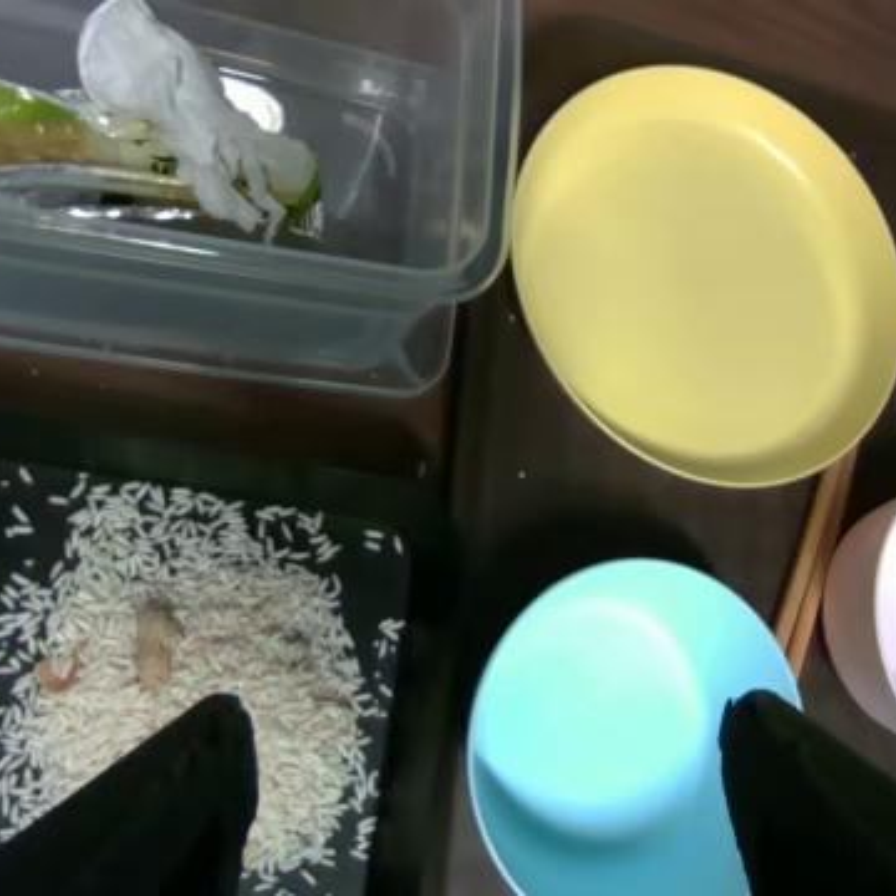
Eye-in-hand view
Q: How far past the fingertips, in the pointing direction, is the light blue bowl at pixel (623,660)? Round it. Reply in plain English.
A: Estimated 17 centimetres.
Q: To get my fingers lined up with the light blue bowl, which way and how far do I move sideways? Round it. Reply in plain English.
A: 5 centimetres right, approximately.
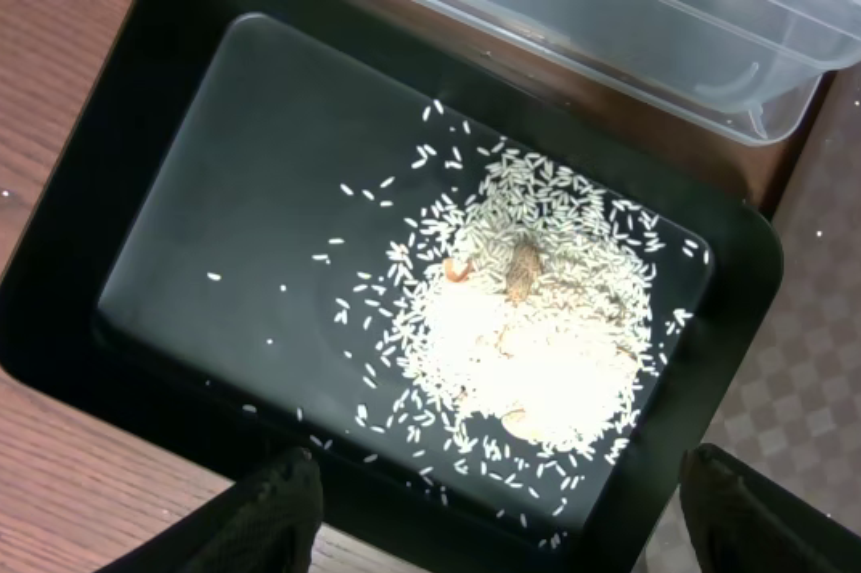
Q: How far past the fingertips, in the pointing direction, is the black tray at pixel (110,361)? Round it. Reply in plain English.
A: Estimated 12 centimetres.
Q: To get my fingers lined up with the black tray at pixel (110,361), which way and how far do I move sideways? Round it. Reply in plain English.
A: 17 centimetres left, approximately.
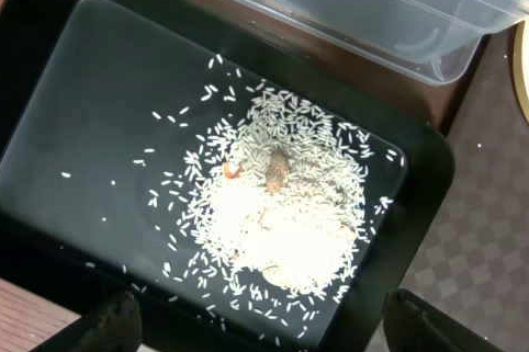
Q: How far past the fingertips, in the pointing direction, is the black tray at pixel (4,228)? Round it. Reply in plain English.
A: Estimated 13 centimetres.
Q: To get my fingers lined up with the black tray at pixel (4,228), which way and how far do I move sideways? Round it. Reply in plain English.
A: 17 centimetres left, approximately.
